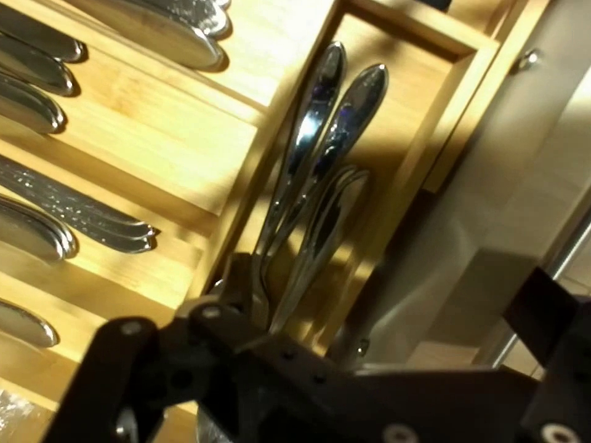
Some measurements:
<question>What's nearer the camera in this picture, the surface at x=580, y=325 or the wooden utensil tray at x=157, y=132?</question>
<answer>The surface at x=580, y=325 is closer.</answer>
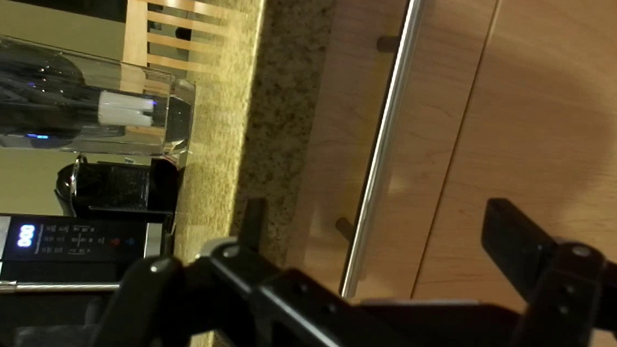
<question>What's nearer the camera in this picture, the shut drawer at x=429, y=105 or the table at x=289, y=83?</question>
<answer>The table is closer.</answer>
